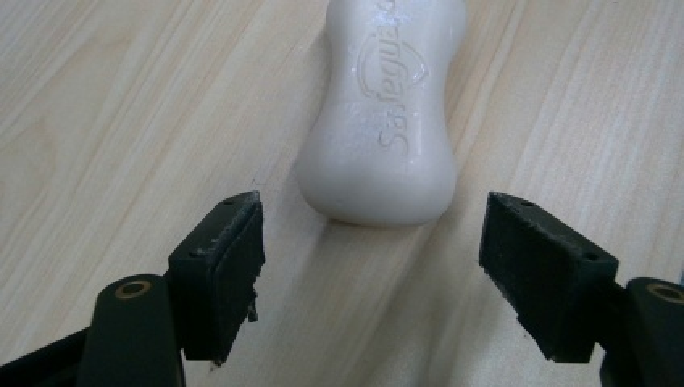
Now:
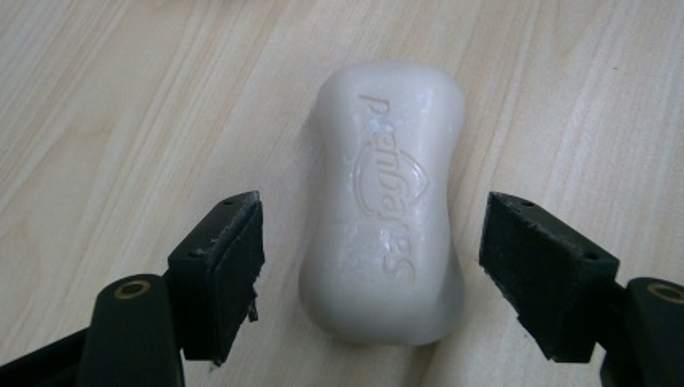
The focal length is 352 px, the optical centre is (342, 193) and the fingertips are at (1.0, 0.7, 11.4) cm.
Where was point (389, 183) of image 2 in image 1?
[390, 69]
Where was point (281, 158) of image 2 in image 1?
[290, 71]
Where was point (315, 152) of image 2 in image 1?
[323, 66]
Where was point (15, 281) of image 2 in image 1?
[31, 171]
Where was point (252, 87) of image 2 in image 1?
[267, 7]
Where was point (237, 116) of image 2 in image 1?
[251, 33]
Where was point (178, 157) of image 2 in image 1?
[192, 67]
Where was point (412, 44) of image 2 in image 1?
out of view
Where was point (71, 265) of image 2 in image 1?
[84, 159]
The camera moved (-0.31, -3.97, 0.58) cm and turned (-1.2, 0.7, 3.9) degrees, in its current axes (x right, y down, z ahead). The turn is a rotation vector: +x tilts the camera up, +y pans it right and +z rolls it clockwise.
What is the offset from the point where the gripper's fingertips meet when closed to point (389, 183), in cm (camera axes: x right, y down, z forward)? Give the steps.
Same point in image 1: (390, 69)
Lens distortion: small
With the camera's turn undone = (390, 69) rotated by (1.2, -0.7, -3.9) degrees = (377, 58)
Disparity in y = 58 − 183 = -125 px
Pixels from centre = 58 − 193 = -135 px
Depth = (focal length × move down − pixels from centre × move ahead) ÷ disparity = (352 × (-3.97) − (-135) × 0.58) ÷ (-125) = (-1397.44 − (-78.3)) ÷ (-125) = -1319.14 ÷ (-125) = 10.6 cm
Right of the camera = (x − centre x) × depth ÷ focal length = (389 − 342) × 10.6 ÷ 352 = 1.4 cm
Down from the camera = (y − centre y) × depth ÷ focal length = (183 − 193) × 10.6 ÷ 352 = -0.3 cm
Offset = (right, down, depth) − fingertips = (1.4, -0.3, 10.6) − (1.0, 0.7, 11.4) = (0.4, -1.0, -0.8) cm
Between the fingers? maybe
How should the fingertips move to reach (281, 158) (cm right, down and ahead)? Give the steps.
Same point in image 1: (290, 71)
Lens distortion: small
With the camera's turn undone = (290, 71) rotated by (1.2, -0.7, -3.9) degrees = (277, 66)
Disparity in y = 66 − 158 = -92 px
Pixels from centre = 66 − 193 = -127 px
Depth = (focal length × move down − pixels from centre × move ahead) ÷ disparity = (352 × (-3.97) − (-127) × 0.58) ÷ (-92) = (-1397.44 − (-73.66)) ÷ (-92) = -1323.78 ÷ (-92) = 14.4 cm
Right of the camera = (x − centre x) × depth ÷ focal length = (281 − 342) × 14.4 ÷ 352 = -2.5 cm
Down from the camera = (y − centre y) × depth ÷ focal length = (158 − 193) × 14.4 ÷ 352 = -1.4 cm
Offset = (right, down, depth) − fingertips = (-2.5, -1.4, 14.4) − (1.0, 0.7, 11.4) = (-3.5, -2.1, 3.0) cm
Between the fingers? no
